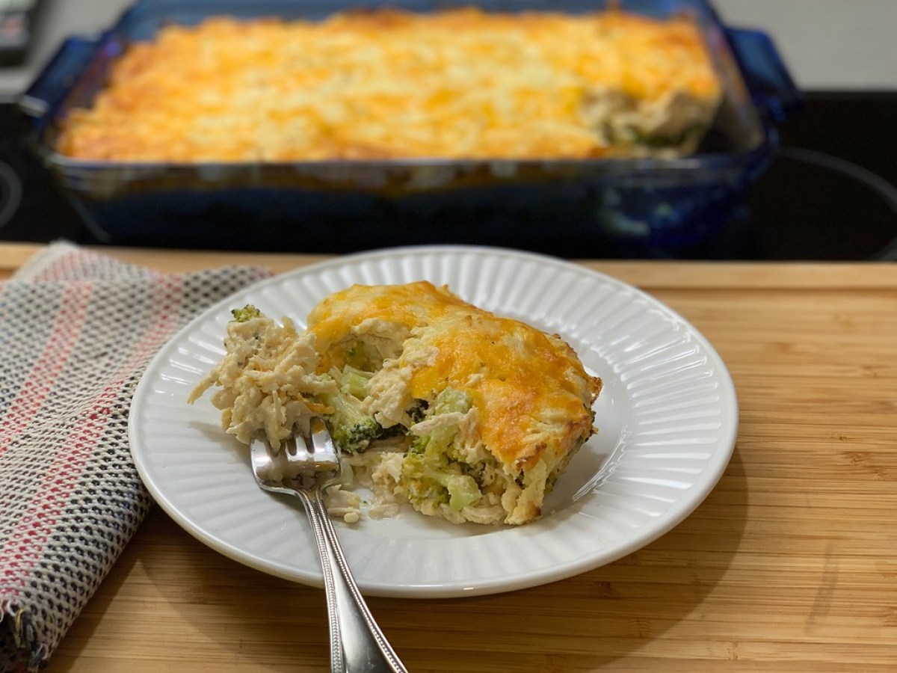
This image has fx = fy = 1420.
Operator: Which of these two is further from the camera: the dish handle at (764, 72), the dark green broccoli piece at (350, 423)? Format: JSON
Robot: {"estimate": "dish handle"}
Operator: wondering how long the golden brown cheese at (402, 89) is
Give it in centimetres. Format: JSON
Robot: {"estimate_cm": 36.3}
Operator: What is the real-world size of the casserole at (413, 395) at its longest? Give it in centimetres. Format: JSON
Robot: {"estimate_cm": 12.7}
